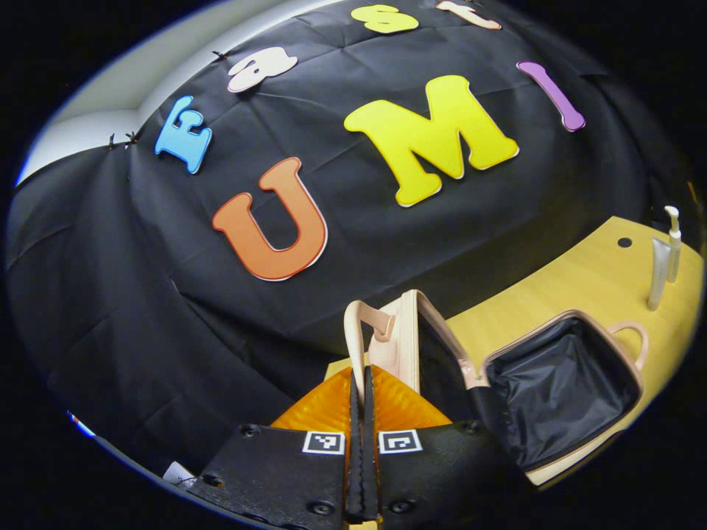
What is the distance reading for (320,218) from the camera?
0.532 meters

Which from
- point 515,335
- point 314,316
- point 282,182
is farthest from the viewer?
point 314,316

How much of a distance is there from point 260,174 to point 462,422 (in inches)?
24.90

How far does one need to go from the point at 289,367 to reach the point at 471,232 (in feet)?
2.352

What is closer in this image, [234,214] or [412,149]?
[412,149]

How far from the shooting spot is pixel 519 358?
321 mm

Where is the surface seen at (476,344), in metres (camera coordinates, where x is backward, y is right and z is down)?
(-0.451, 0.278, 0.205)

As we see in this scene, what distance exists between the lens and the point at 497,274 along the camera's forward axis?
1.708 ft

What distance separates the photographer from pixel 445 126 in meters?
0.412

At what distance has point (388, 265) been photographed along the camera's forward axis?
54.3cm

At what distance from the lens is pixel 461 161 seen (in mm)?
436

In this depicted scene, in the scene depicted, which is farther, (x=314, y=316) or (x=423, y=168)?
(x=314, y=316)

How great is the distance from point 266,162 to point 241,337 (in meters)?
0.580

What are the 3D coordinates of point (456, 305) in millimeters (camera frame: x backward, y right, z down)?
(-564, 270, 122)

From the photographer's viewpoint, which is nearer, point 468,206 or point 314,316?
point 468,206

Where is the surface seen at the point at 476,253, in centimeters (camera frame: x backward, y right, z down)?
(-50.3, 29.5, -3.2)

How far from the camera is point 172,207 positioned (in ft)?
1.802

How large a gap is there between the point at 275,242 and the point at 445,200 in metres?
0.425

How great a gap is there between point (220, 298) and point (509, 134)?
3.030 feet

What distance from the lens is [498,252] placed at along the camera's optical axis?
495 mm

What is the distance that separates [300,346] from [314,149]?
2.069 feet

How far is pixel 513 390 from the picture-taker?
28.2cm

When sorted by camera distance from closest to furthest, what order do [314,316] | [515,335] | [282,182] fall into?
[515,335] → [282,182] → [314,316]
